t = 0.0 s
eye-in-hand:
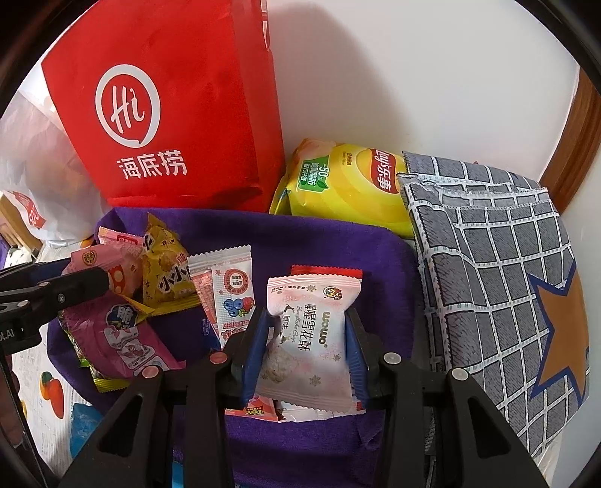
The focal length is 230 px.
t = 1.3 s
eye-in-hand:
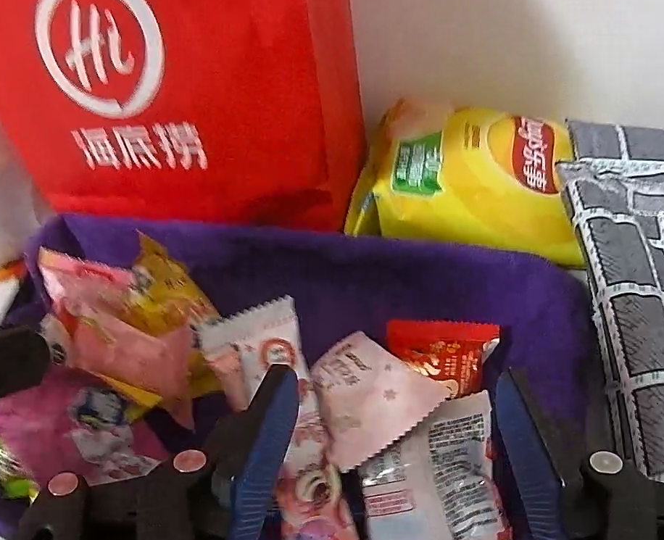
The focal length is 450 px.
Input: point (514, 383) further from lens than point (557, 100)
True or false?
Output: False.
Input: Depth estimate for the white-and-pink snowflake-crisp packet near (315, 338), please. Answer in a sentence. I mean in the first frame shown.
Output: The distance between the lens and the white-and-pink snowflake-crisp packet near (315, 338) is 10.3 cm.
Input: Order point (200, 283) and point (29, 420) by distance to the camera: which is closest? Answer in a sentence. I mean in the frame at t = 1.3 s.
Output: For point (200, 283) versus point (29, 420), closer to the camera is point (29, 420).
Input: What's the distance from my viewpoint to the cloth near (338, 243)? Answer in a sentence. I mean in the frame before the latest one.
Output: The camera depth at the cloth near (338, 243) is 19.2 cm.
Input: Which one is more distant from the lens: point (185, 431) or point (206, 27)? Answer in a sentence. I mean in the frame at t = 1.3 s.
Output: Measured from the camera, the farther of point (185, 431) and point (206, 27) is point (185, 431).
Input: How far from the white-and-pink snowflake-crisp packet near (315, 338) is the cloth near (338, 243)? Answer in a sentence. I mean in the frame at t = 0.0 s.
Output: Going straight from the cloth near (338, 243) to the white-and-pink snowflake-crisp packet near (315, 338) covers 10.4 cm.
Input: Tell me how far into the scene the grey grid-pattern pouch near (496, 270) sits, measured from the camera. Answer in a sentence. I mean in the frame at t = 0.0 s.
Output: Seen from the camera, the grey grid-pattern pouch near (496, 270) lies at a depth of 16.8 cm.
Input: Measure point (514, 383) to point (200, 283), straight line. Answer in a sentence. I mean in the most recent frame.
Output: Measured point to point, point (514, 383) and point (200, 283) are 21.0 cm apart.
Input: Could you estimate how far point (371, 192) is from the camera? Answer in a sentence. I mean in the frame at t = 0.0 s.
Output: Point (371, 192) lies at roughly 20.8 cm from the camera.
